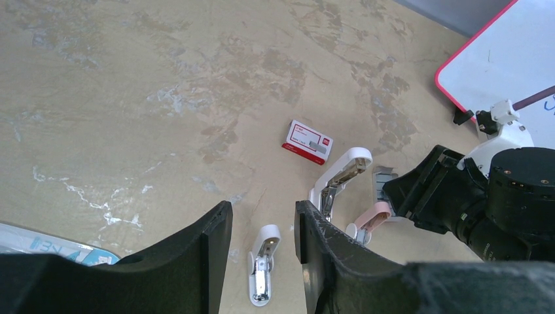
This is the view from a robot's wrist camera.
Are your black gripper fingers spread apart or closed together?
My black gripper fingers are spread apart, with a gap between them.
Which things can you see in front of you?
I can see two white stapler-like objects, a small red and white box, a white panel with a pink edge, a blue and white item at the left edge, and black and white robot arm parts.
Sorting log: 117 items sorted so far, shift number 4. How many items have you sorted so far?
I have sorted 117 items so far.
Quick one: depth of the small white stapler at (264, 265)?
From the viewpoint of this photo, the small white stapler at (264, 265) is 33.9cm away.
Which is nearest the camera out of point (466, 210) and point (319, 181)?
Weighing point (466, 210) against point (319, 181) for camera distance, the nearer is point (466, 210).
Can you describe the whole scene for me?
I'm looking down at a brownish, worn-looking surface with a couple of white stapler-like objects and a small red and white box on it. A black and white robot arm reaches in from the right, near a white panel with a pink edge. My own black gripper fingers show at the bottom, and a blue and white item is partly visible at the left.
